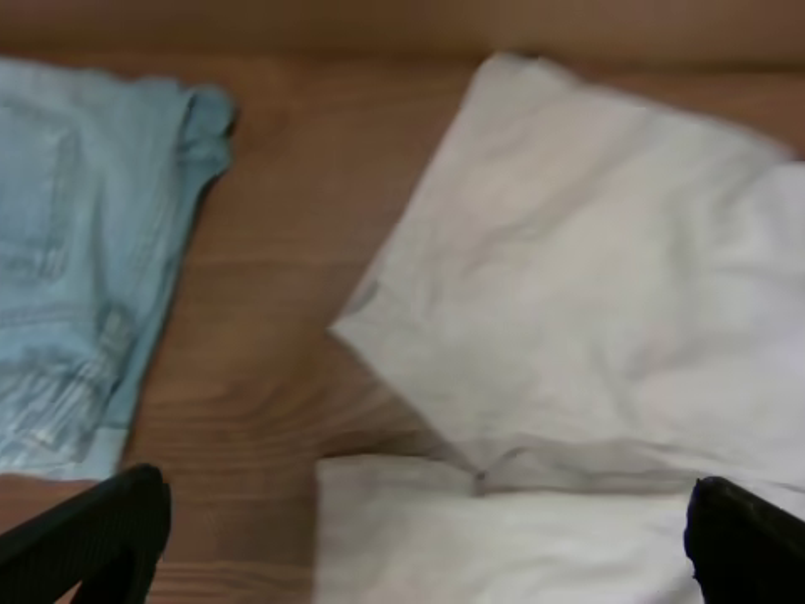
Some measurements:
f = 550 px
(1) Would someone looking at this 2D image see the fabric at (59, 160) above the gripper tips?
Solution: yes
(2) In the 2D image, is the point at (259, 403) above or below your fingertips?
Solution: above
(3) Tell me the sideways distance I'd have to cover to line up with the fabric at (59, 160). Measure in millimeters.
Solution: left by 247 millimeters
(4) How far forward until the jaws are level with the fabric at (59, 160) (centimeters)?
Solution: 29.1 centimeters
